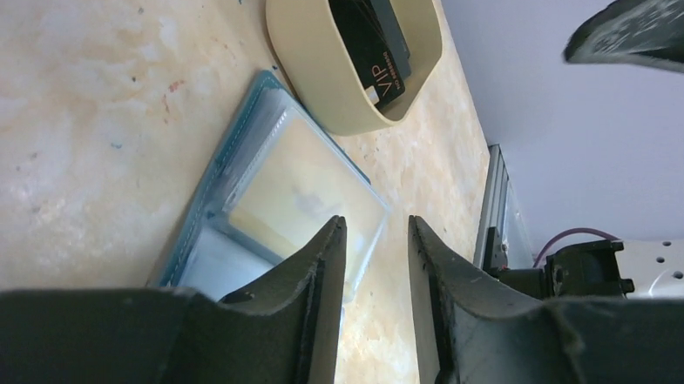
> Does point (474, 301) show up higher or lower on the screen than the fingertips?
lower
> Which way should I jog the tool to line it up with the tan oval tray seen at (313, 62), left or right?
left
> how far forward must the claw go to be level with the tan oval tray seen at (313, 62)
0.083 m
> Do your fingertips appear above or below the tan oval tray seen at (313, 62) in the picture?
below
